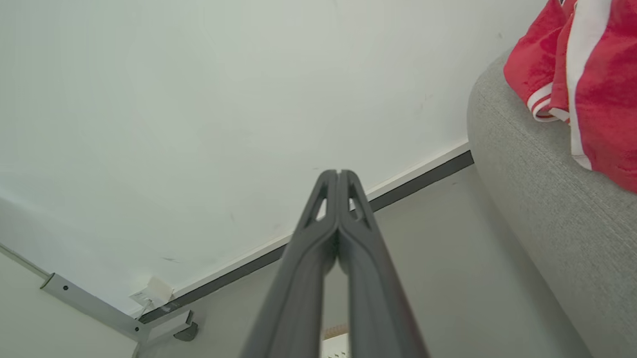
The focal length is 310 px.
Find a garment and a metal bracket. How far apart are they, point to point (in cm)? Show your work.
Garment: at (630, 64), depth ≈ 17.1 cm
Metal bracket: at (166, 326), depth ≈ 87.2 cm
Offset across the image ≈ 84.7 cm
Depth offset = 87.2 − 17.1 = 70.1 cm
Distance = √(offset across the image² + depth offset²) = √(84.7² + 70.1²) = 109.9 cm
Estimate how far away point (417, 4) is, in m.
0.570
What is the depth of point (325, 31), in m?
0.591
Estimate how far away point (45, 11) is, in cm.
55.5
